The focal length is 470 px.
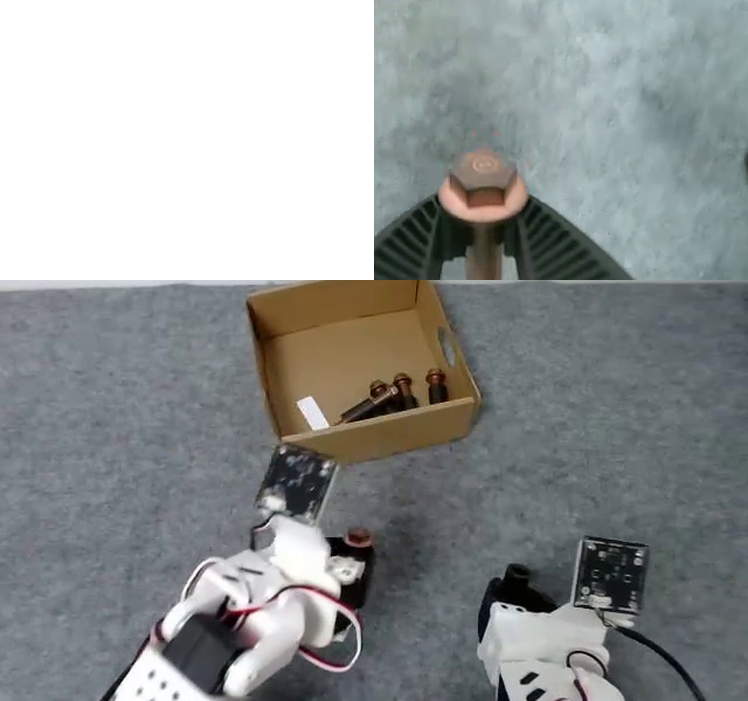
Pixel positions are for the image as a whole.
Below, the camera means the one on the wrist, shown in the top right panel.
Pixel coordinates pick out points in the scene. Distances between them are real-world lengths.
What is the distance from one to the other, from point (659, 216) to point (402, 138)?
5.67 inches

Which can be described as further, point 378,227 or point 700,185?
point 700,185

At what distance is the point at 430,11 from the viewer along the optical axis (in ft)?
0.735

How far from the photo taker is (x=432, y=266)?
3.90 inches

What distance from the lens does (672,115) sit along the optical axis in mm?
278

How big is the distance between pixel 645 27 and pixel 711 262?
0.137 metres

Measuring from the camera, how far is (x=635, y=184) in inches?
10.34

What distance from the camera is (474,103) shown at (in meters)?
0.229

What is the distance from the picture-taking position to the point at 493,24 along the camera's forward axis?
238 millimetres

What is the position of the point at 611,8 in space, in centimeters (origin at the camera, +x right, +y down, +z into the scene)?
(2.9, -7.5, 26.9)

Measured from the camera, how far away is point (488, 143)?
0.230 m

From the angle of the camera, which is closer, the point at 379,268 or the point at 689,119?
the point at 379,268

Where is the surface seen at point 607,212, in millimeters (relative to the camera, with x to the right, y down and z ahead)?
(24, 38, 254)

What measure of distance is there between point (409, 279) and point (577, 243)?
35 millimetres

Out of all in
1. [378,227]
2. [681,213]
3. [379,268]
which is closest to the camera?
[379,268]

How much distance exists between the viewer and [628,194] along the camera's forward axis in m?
0.260

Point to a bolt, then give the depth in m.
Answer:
(481, 181), 0.112 m

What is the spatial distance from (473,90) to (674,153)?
120 millimetres
